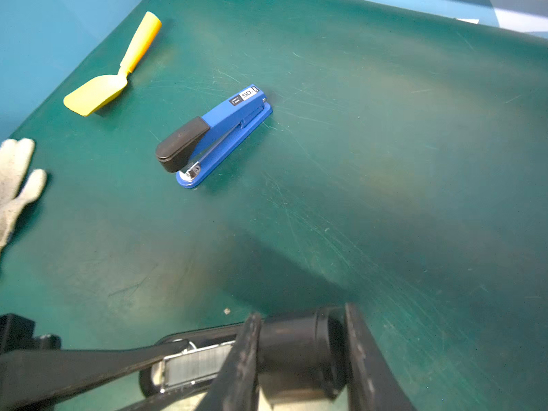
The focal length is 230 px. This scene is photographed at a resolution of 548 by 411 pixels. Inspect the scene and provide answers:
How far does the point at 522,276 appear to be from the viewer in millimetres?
189

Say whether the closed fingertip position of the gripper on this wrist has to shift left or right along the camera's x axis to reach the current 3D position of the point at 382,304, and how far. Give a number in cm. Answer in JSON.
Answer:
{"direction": "right", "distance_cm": 9.4}

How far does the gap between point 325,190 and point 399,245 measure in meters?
0.093

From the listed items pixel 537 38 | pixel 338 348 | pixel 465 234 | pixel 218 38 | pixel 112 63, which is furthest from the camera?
pixel 112 63

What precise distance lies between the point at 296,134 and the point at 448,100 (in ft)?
0.622

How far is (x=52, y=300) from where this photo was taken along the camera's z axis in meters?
0.309

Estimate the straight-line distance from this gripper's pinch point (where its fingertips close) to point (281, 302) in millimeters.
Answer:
149

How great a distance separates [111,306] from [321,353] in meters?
0.292

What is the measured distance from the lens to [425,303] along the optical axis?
20.5cm

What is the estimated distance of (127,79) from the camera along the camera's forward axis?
41.3cm

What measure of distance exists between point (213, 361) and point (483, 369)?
0.214 m

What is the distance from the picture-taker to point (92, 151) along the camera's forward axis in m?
0.375

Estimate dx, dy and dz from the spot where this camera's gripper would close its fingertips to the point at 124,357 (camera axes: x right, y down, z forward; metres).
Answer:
(-0.082, 0.027, 0.031)

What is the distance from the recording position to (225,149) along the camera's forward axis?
30.3cm

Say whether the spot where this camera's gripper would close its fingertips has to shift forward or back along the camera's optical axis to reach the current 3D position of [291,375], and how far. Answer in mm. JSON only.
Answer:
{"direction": "back", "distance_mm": 18}

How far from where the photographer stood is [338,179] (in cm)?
26.0

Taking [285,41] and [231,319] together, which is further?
[285,41]

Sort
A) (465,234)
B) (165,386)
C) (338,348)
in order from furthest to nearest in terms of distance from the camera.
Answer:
(465,234) > (165,386) > (338,348)

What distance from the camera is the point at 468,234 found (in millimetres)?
210

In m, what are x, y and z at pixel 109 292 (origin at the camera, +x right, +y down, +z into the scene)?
(-0.186, 0.092, 0.292)

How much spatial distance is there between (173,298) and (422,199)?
287mm

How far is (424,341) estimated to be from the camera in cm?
19.7

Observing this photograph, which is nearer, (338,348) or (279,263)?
(338,348)

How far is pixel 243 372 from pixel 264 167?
9.39 inches

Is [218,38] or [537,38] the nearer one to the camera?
[537,38]

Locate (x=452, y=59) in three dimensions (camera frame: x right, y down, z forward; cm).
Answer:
(23.5, -17.9, 26.7)

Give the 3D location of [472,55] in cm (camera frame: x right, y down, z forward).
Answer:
(25.7, -18.2, 26.2)
